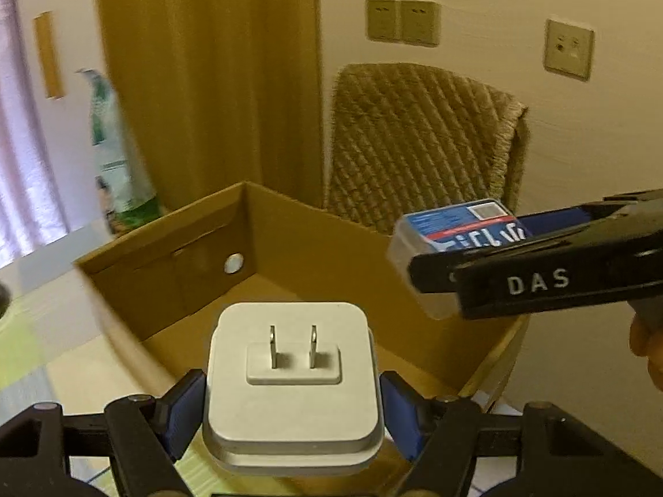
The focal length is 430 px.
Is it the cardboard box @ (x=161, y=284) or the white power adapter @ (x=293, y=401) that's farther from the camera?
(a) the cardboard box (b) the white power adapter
a
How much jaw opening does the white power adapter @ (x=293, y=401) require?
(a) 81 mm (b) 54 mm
b
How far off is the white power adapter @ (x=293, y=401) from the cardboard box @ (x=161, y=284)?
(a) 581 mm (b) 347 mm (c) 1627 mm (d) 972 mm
b
